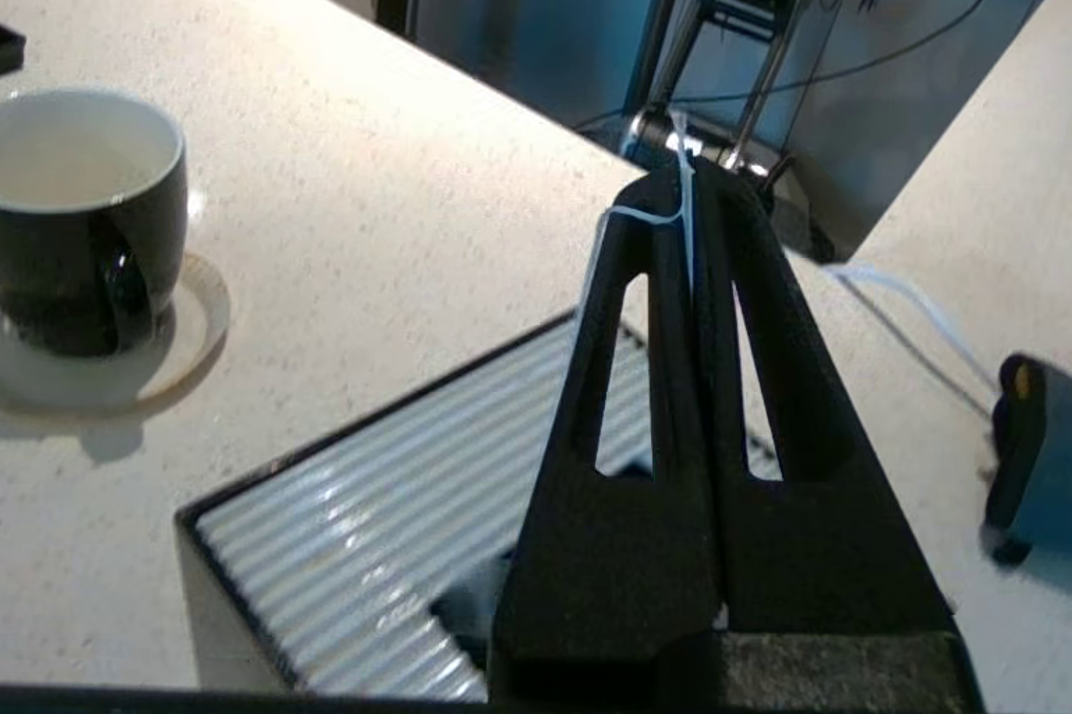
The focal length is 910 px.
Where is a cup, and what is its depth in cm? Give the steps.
Pixel: (57, 163)
Edges: (59, 91), (59, 353)
Apparent span = 353 - 91 = 262 px
Real span: about 11.6 cm
Depth = focal length * real span / apparent span = 910 * 11.6 / 262 = 40.3 cm
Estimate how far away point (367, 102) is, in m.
0.617
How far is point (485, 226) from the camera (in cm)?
54.1
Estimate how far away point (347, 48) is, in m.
0.668
